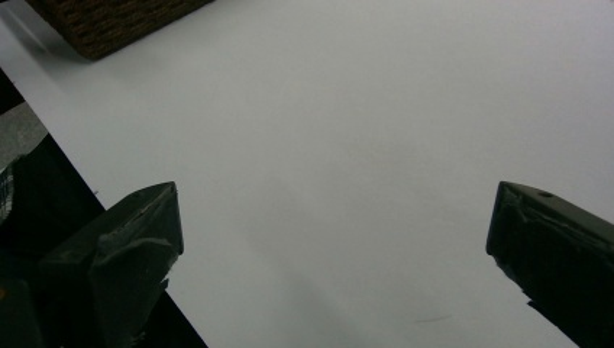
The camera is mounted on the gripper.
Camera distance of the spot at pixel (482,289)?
about 18.1 centimeters
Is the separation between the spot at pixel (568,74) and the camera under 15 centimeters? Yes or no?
no
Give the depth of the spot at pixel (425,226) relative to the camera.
about 20.6 centimeters
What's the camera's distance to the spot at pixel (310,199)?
about 22.4 centimeters
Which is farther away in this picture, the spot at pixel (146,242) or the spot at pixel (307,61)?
the spot at pixel (307,61)
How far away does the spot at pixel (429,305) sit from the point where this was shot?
about 17.8 centimeters
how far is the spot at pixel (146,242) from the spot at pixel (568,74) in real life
about 35.4 centimeters
